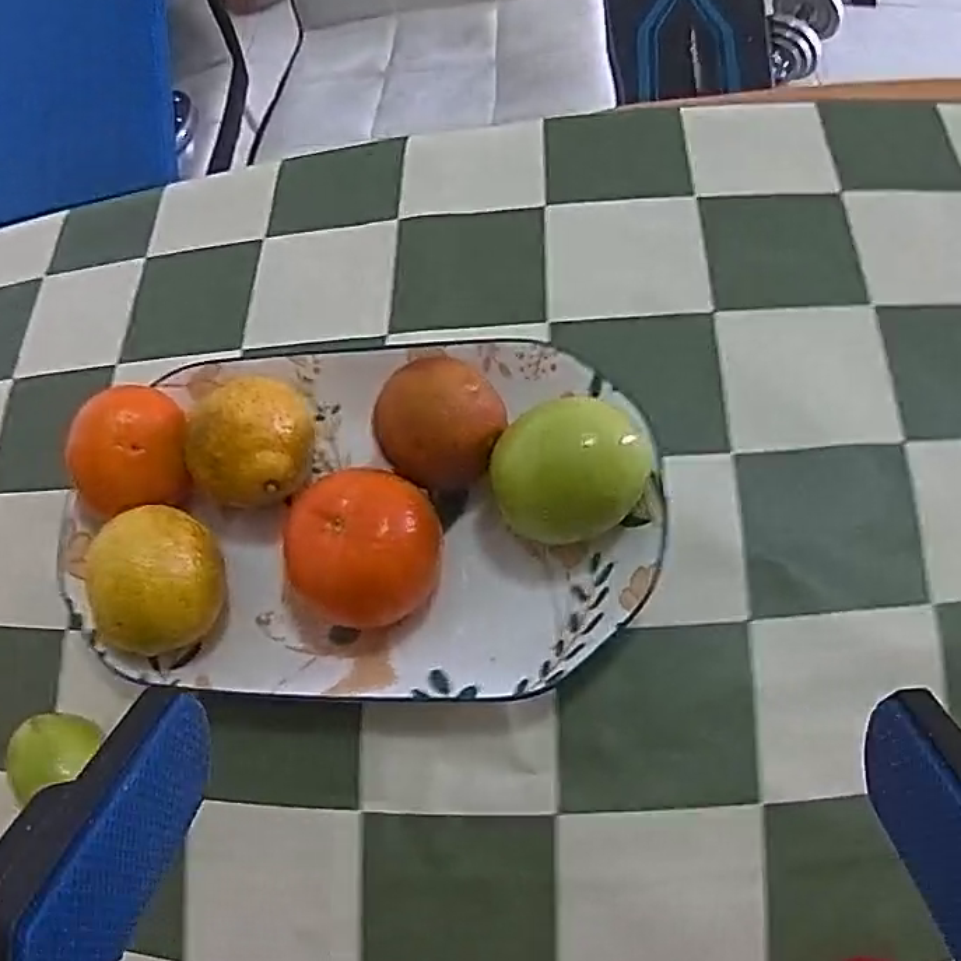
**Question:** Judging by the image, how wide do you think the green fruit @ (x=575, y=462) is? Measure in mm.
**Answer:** 60

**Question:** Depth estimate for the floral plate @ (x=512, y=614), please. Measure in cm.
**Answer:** 34.0

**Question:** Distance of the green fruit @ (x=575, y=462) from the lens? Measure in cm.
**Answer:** 31.7

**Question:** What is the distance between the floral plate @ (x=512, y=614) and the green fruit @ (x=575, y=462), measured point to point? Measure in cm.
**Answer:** 6.9

